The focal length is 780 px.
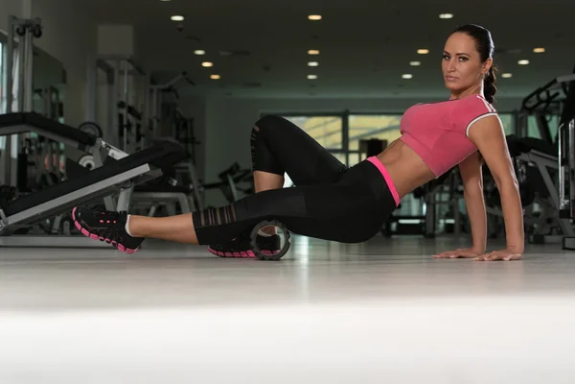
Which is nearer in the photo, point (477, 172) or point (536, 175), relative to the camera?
point (477, 172)

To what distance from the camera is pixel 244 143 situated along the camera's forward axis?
16.6m

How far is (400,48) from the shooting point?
37.5 feet

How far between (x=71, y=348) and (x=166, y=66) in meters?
12.3

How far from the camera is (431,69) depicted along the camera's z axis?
13.1m

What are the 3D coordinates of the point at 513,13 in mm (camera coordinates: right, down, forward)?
(2730, -2150, 9484)

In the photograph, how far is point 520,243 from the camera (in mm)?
2438

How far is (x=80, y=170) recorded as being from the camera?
13.3 ft

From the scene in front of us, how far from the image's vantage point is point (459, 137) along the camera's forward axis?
7.82ft

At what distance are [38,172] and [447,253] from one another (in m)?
5.21

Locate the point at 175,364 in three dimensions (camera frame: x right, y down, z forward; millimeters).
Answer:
(-150, 231, 1051)

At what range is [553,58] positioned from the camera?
12.2 metres

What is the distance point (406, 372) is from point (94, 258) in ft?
6.30

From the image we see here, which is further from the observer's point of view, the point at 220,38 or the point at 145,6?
the point at 220,38

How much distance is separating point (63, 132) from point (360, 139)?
1277 cm

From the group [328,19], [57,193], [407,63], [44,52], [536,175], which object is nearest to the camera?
[57,193]

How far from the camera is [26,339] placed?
108 cm

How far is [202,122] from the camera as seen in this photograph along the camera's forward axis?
1650 centimetres

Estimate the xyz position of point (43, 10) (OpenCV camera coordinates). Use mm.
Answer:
(-2561, -1907, 8234)

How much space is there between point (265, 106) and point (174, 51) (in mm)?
5090

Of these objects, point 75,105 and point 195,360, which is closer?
point 195,360

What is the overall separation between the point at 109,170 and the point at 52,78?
5311 millimetres

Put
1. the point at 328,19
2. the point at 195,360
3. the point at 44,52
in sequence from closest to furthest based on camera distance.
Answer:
the point at 195,360 → the point at 44,52 → the point at 328,19
